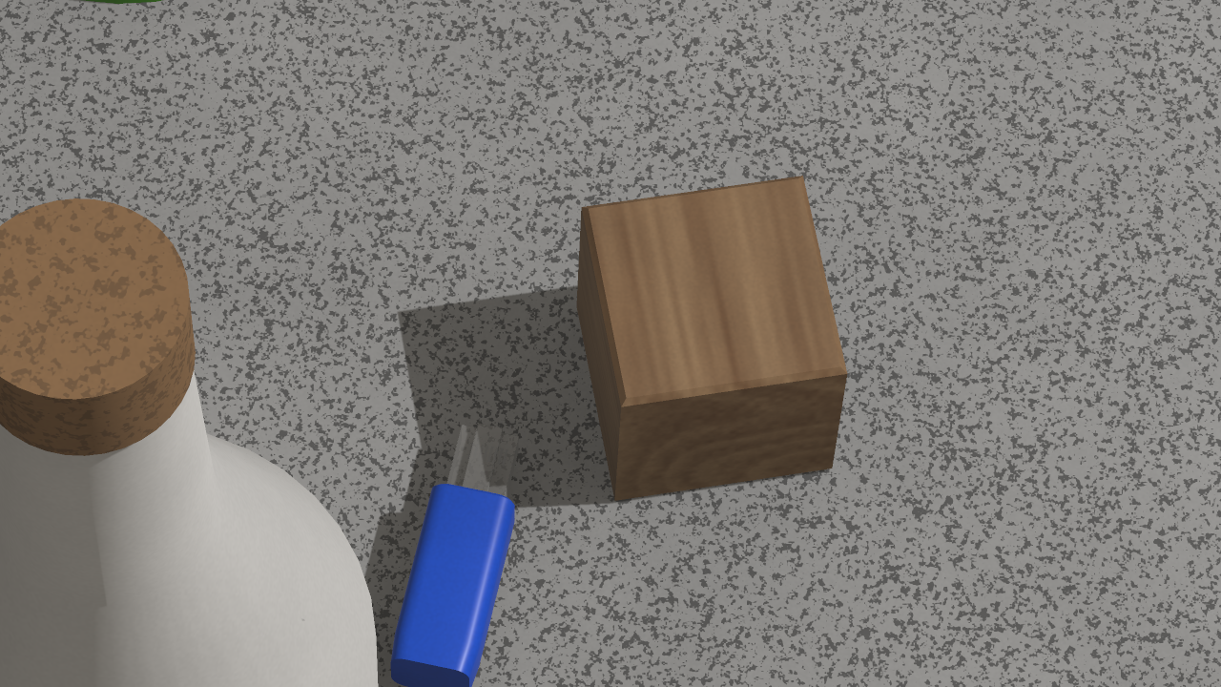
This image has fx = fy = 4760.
> Please report the distance between the lens and the block at (710,337). Answer in a sentence.
The distance between the camera and the block at (710,337) comes out to 91.9 cm.
> how far point (301,1) from the block at (710,337)
Answer in a sentence.
Point (301,1) and the block at (710,337) sit about 13.8 cm from each other.
> Quick one: depth of point (684,110)? Answer in a sentence.
The distance between the lens and point (684,110) is 99.3 cm.
> How far would I have to move to get from point (791,461) to the plug at (458,565) in a straight line? Answer in a sentence.
distance from point (791,461) to the plug at (458,565) is roughly 7.1 cm
> So how far away from us is the plug at (458,565) in this picture? Answer in a sentence.
The plug at (458,565) is at a depth of 92.8 cm.
> Give me the depth of point (791,461). Answer in a sentence.
The distance from the camera to point (791,461) is 94.8 cm.
